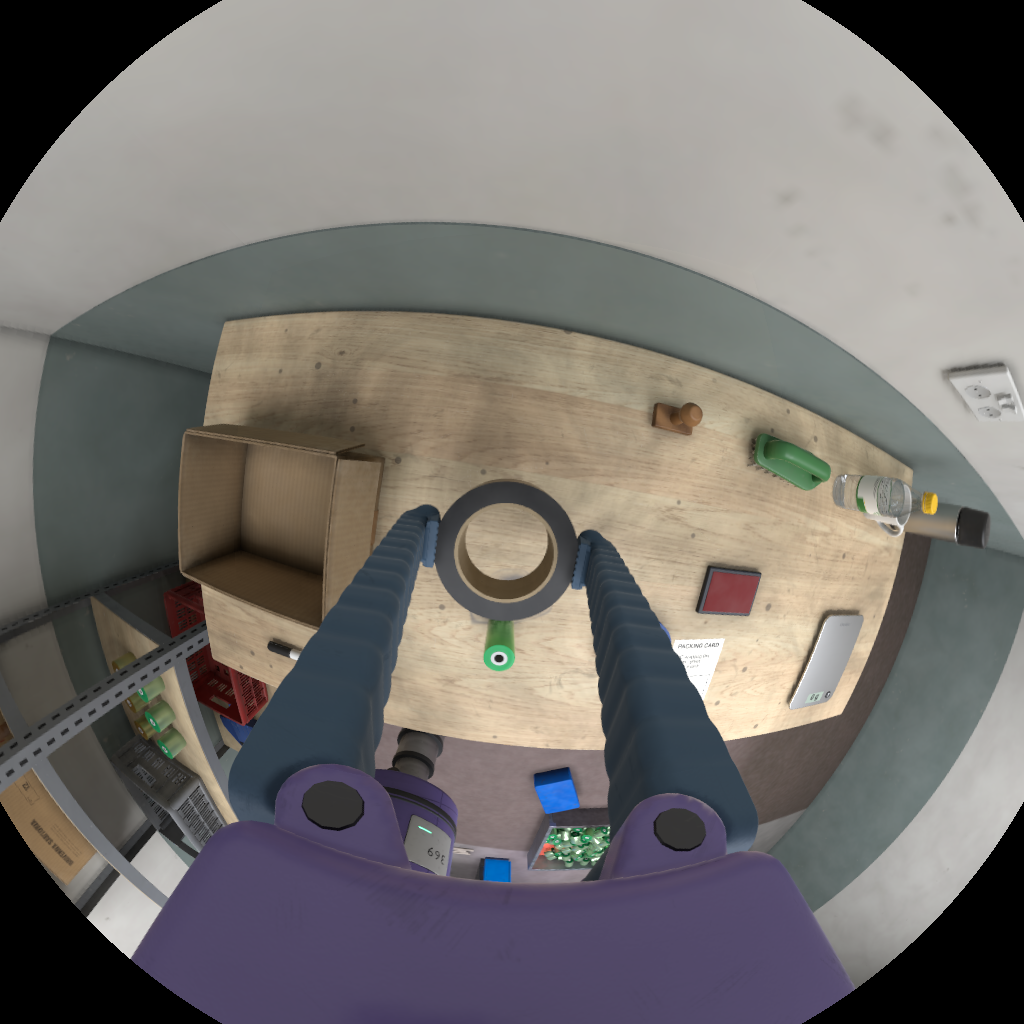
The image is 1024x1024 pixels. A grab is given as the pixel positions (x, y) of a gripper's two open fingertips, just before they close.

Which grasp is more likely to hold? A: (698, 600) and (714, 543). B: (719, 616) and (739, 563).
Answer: B

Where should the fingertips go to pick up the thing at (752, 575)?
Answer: [[721, 617], [736, 563]]

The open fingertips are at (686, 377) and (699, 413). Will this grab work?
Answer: No

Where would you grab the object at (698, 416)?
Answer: [[676, 398], [687, 436]]

